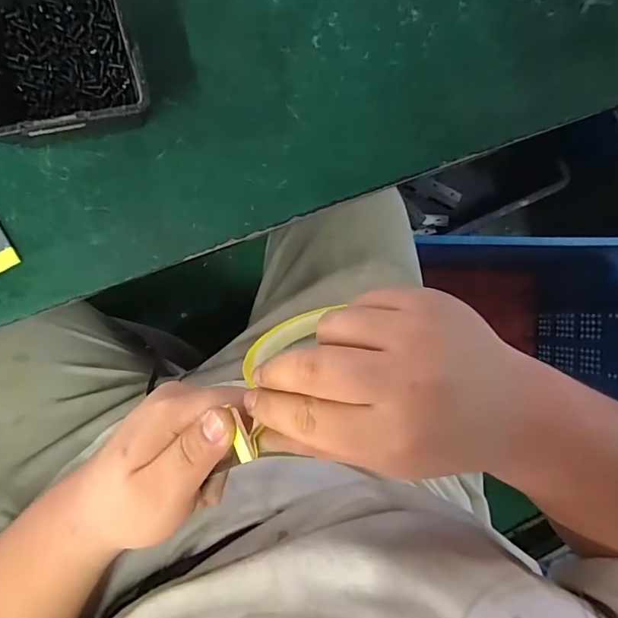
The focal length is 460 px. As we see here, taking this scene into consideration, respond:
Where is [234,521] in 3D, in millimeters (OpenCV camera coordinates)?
(-51, 143, 303)

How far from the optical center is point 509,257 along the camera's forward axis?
3.938 ft

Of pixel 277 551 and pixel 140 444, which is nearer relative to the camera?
pixel 140 444

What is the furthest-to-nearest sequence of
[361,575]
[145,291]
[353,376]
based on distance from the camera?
[145,291] > [361,575] > [353,376]

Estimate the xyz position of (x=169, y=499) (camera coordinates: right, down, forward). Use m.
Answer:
(-0.065, 0.089, 0.209)

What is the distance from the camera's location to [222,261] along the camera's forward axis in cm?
110.4

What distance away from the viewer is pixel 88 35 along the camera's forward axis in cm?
32.1

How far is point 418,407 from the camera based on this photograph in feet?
0.611

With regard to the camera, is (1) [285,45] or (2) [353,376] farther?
(1) [285,45]

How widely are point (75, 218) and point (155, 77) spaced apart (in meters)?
0.119

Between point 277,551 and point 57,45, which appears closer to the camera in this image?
point 277,551

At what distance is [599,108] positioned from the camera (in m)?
0.403

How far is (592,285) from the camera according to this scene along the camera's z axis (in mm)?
1013

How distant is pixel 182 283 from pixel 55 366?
0.596 metres

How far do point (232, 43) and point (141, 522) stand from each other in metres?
0.333

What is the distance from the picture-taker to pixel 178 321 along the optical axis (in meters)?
1.093

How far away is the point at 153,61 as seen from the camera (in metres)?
0.337

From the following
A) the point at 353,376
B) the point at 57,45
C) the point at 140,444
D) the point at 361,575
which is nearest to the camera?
the point at 353,376

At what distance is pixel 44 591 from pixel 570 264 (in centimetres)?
110.3

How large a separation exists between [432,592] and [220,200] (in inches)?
11.20

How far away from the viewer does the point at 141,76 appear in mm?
278

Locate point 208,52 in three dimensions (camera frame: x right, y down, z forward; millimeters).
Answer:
(-76, -191, 348)

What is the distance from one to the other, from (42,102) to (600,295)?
3.406ft
